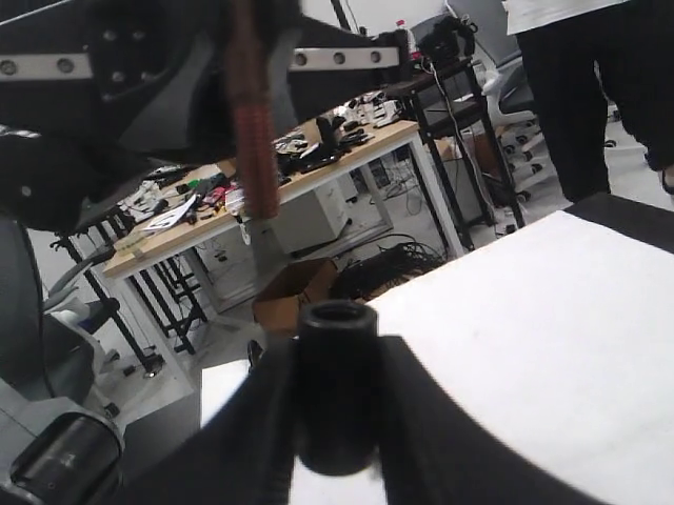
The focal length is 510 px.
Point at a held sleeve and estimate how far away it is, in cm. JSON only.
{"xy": [337, 399], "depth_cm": 10.4}
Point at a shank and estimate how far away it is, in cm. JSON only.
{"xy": [253, 126], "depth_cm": 12.4}
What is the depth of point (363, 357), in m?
0.104
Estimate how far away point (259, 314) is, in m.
2.255
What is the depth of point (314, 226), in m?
3.187
